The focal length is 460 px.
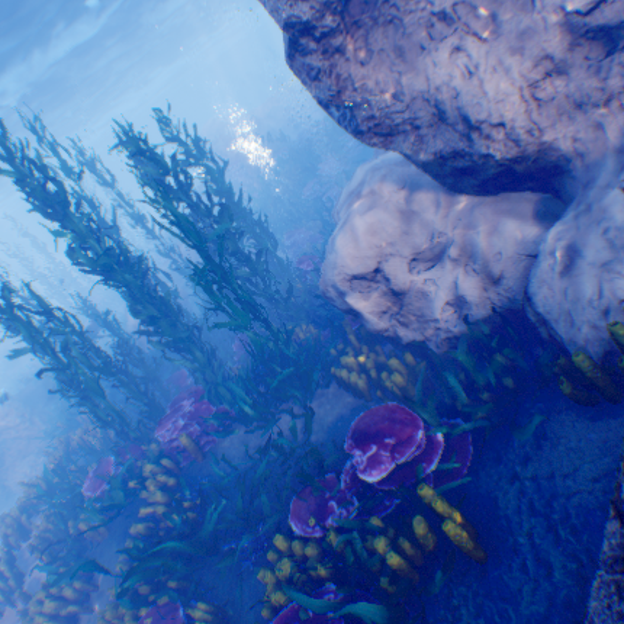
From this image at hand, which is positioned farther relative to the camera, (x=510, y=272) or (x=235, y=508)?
(x=235, y=508)

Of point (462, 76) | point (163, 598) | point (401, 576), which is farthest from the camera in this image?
point (163, 598)

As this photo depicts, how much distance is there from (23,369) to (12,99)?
17.9 m

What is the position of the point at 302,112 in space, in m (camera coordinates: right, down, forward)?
(-0.81, -14.99, 33.80)

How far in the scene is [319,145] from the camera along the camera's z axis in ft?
71.9

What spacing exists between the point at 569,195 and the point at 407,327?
2738 mm

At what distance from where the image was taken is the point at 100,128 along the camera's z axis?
2039 inches

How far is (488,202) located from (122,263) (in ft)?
22.1

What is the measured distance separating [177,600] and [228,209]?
685cm

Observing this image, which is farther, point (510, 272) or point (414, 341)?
point (414, 341)

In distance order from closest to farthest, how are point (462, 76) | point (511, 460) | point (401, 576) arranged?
point (401, 576) < point (511, 460) < point (462, 76)

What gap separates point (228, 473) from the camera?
24.1 feet

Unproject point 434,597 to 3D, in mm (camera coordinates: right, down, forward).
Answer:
(1137, 2709, 4823)

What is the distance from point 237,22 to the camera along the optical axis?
2123 inches

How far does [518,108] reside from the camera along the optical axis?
5.44m

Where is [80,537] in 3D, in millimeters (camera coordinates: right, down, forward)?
(-4797, 4612, 9458)

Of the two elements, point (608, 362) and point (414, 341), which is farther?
point (414, 341)

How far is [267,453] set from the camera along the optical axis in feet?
25.9

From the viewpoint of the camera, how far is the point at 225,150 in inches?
1118

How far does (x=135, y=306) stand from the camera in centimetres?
993

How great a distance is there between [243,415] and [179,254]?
8983 mm

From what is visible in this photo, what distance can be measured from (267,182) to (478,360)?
66.3ft

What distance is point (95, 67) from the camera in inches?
1107
